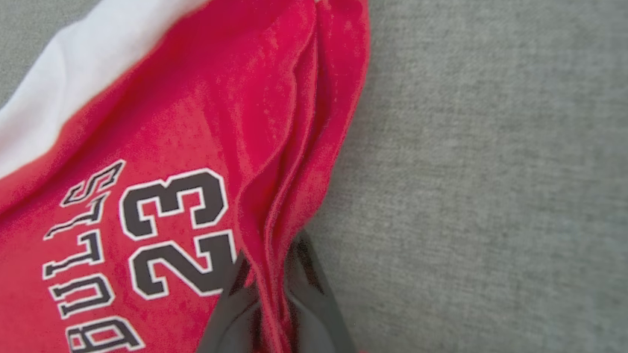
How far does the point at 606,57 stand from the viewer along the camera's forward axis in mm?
108

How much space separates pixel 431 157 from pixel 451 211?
17mm

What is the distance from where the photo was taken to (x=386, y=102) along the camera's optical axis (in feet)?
0.40

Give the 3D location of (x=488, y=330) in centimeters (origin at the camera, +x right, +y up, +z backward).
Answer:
(4.6, -4.1, -10.2)

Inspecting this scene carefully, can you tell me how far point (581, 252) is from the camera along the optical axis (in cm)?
10.4

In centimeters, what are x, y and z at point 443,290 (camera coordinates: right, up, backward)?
(3.6, -3.2, -10.8)

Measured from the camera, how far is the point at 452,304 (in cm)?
10.6

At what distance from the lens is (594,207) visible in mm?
106

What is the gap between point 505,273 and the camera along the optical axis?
10.6 centimetres

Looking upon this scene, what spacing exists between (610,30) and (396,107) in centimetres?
6.0

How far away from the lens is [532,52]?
11.4cm

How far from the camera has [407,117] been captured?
0.12 m

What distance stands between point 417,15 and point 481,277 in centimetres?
8.4

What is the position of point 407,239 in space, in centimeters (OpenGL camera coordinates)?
(2.7, -1.9, -11.4)

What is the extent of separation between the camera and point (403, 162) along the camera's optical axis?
12.0cm

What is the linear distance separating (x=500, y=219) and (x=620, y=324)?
36 mm

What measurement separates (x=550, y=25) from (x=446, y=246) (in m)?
0.07

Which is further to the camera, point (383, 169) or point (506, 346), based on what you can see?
point (383, 169)

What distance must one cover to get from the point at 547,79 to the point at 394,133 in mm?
44
